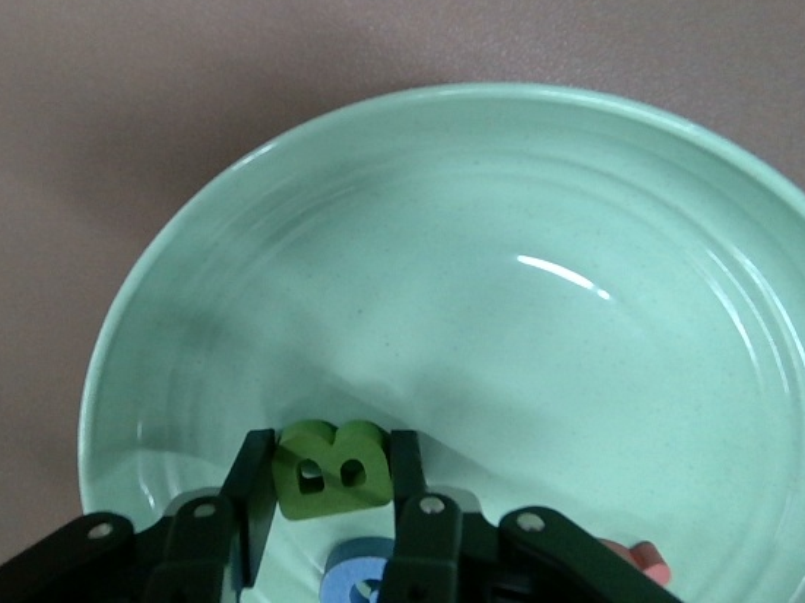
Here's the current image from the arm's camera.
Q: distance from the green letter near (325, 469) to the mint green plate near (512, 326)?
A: A straight line from the green letter near (325, 469) to the mint green plate near (512, 326) would be 6.1 cm long.
